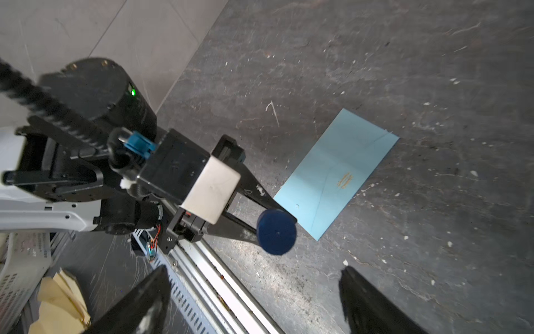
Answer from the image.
the dark blue round cap at (277, 228) is the destination; in depth from the camera, the plain light blue paper envelope goes closer
Considering only the image's vertical axis, the way the plain light blue paper envelope lies from the dark blue round cap at (277, 228) is up.
For the plain light blue paper envelope to be centred across the width of the image, it must move to the left.
